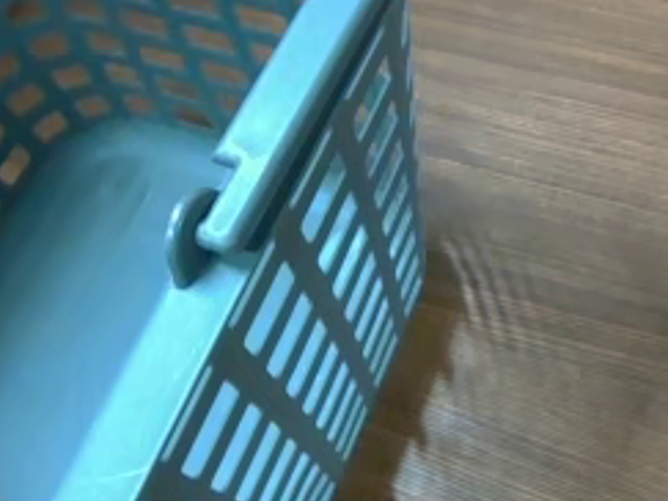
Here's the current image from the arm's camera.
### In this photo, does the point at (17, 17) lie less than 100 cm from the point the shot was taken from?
Yes

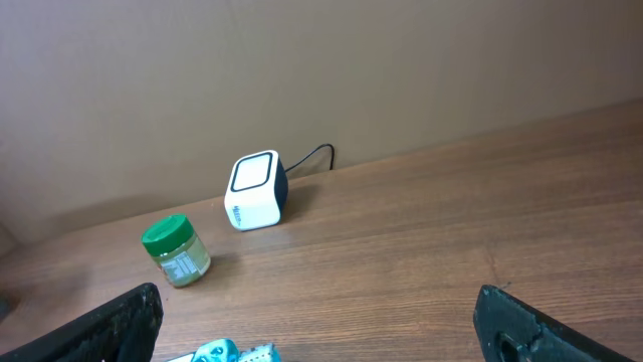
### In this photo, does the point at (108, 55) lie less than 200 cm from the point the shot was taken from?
Yes

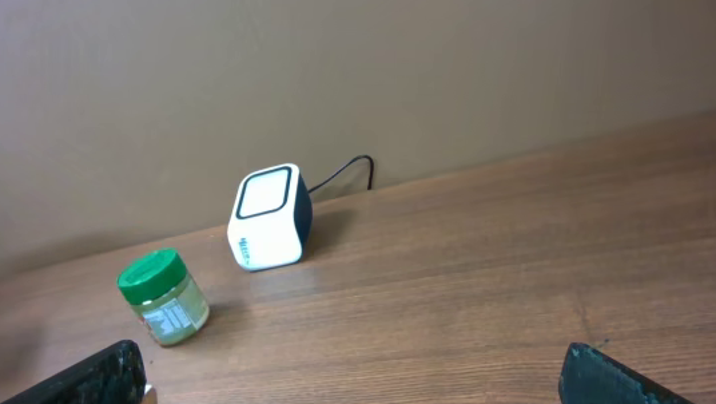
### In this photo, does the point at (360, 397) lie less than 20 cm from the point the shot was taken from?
No

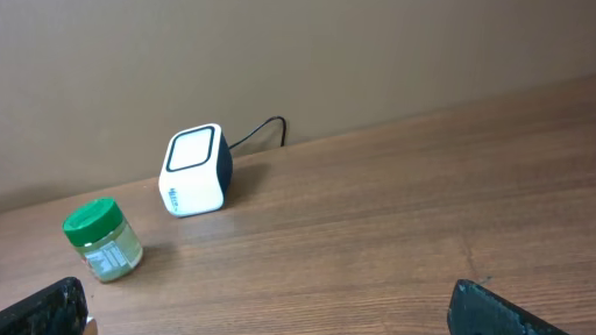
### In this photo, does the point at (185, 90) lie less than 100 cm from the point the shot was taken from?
Yes

